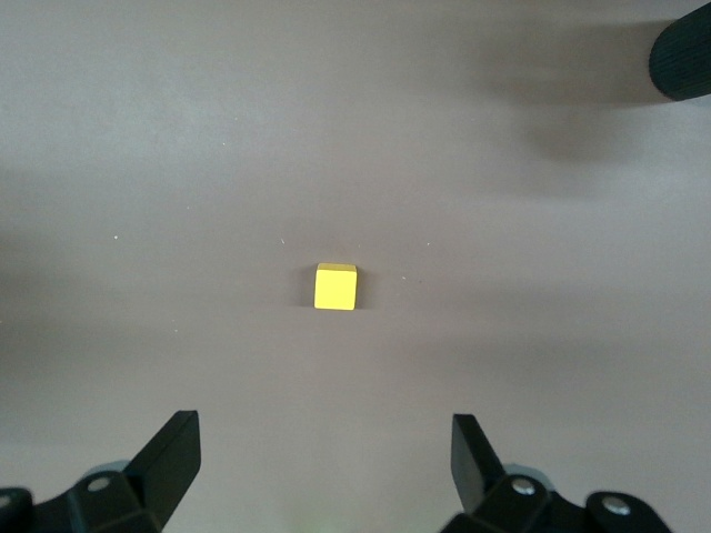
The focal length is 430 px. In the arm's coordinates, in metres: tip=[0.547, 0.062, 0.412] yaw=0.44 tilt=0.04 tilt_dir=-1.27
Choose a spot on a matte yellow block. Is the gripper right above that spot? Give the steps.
Matte yellow block: pixel (337, 280)
Spot straight below the gripper: (348, 266)
Gap right in the picture: about -0.014 m
Gap up in the picture: about -0.013 m
Picture right, in the arm's axes = (cos(yaw), sin(yaw)) = (cos(0.44), sin(0.44)) = (0.905, 0.426)
Picture up, in the arm's axes = (-sin(yaw), cos(yaw)) = (-0.426, 0.905)
Move = gap right * picture right + gap up * picture up = -0.014 * (0.905, 0.426) + (-0.013) * (-0.426, 0.905) = (-0.007, -0.018) m
Target = tip + move = (0.547, 0.062) + (-0.007, -0.018) = (0.540, 0.044) m
Length of the move = sqrt((-0.007)^2 + (-0.018)^2) = 0.019 m
Lined up (within 0.02 m)? 0.019 < 0.02, so yes
